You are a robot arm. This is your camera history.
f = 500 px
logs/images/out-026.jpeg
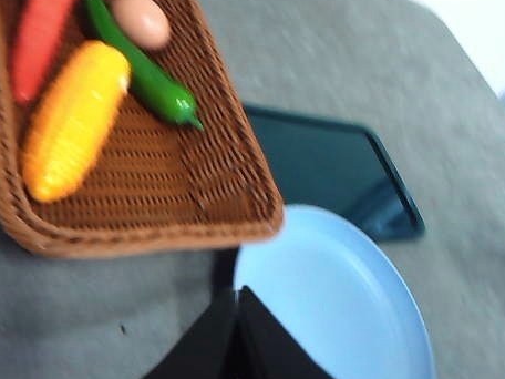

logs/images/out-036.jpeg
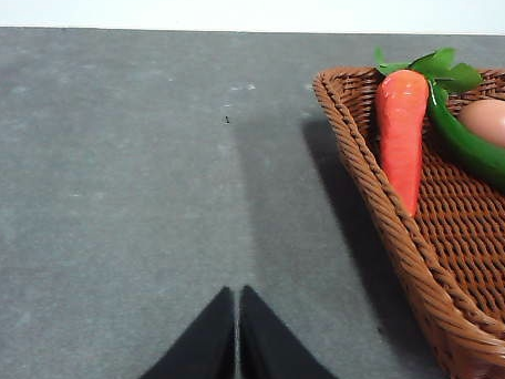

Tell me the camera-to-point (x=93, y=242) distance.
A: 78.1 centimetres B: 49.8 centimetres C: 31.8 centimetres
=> C
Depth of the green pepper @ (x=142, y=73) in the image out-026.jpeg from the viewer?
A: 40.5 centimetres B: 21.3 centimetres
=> A
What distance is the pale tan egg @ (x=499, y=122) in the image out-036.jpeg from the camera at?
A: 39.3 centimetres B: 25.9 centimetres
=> A
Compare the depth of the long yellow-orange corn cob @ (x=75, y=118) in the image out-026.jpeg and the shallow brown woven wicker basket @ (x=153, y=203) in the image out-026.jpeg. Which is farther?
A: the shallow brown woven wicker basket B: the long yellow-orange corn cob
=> A
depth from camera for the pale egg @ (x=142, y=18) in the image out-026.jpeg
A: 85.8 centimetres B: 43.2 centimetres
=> B
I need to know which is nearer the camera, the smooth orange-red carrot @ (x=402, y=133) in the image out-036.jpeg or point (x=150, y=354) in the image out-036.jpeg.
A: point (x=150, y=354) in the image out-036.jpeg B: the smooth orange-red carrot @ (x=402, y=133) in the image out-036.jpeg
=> A
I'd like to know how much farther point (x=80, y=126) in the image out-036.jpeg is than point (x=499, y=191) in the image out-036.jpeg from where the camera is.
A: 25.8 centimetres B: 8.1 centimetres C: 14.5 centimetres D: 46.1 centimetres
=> B
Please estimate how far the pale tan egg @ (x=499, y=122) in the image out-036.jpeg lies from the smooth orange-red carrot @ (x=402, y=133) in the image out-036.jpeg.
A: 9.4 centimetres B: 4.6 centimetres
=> A
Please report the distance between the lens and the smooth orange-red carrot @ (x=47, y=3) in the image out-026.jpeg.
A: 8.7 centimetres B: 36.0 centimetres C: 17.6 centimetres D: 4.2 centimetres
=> B
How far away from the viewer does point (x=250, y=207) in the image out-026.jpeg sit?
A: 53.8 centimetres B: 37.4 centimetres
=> B
